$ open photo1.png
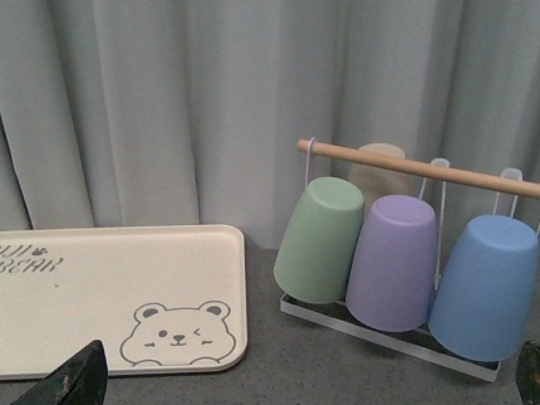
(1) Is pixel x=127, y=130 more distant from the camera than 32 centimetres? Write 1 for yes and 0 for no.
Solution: 1
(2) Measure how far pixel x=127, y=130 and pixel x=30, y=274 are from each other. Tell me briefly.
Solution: Around 21.8 centimetres.
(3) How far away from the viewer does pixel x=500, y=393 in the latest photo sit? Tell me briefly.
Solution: Looks like 44.9 centimetres.
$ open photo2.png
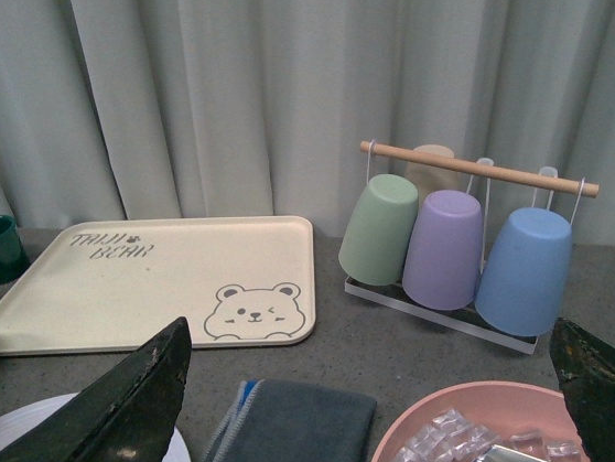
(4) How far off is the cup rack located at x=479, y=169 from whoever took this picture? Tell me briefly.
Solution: Estimated at 46.2 centimetres.
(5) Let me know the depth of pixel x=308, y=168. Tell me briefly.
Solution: Around 63.5 centimetres.
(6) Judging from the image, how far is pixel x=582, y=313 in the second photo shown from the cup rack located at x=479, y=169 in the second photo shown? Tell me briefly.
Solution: Roughly 22.5 centimetres in a straight line.
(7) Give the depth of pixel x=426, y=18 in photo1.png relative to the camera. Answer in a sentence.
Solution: It's about 54.6 centimetres away.
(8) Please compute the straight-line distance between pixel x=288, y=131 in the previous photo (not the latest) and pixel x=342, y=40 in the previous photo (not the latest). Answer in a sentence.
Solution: That's roughly 11.8 centimetres.
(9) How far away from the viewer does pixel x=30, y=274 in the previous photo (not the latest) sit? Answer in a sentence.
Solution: That's 61.3 centimetres.
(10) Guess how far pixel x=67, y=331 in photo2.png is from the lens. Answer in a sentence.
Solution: It's about 51.4 centimetres away.
